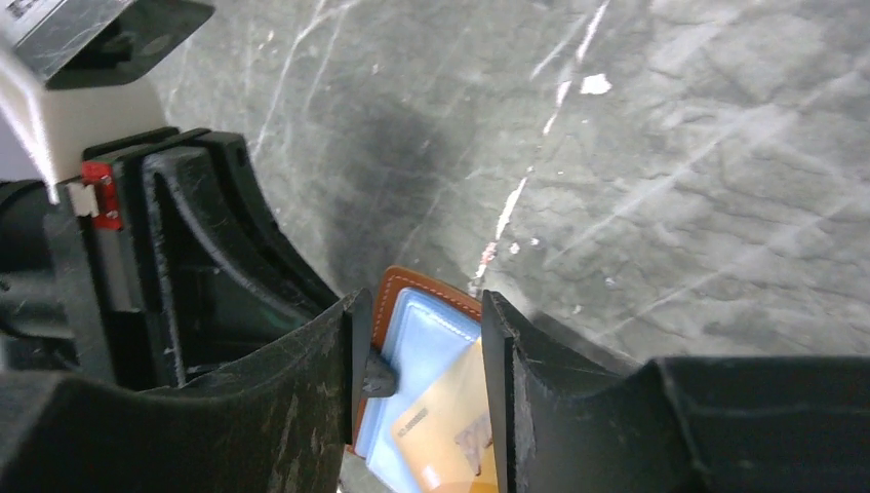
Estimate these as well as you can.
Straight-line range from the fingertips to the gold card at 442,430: 6 centimetres.
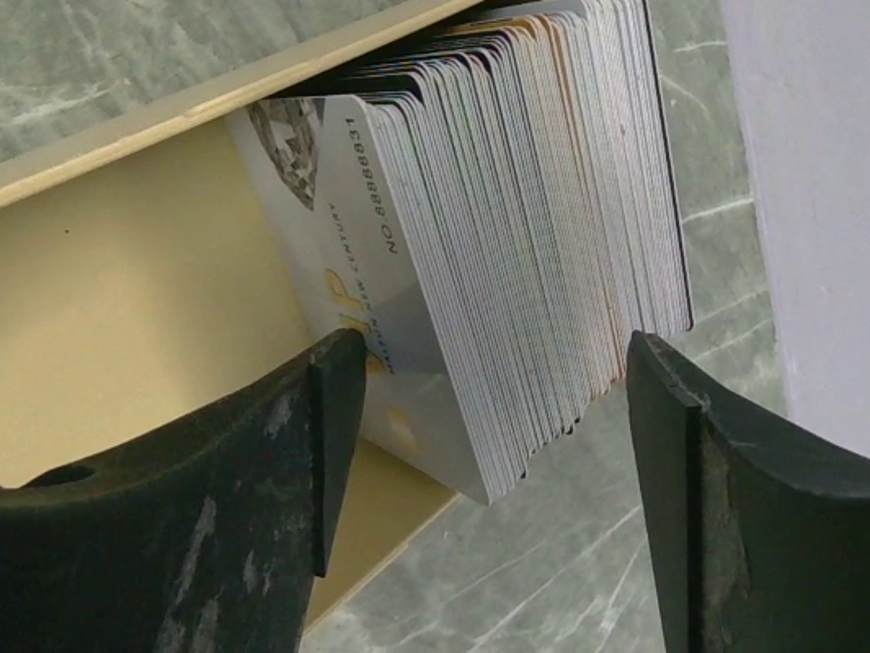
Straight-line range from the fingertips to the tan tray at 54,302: 9 centimetres.
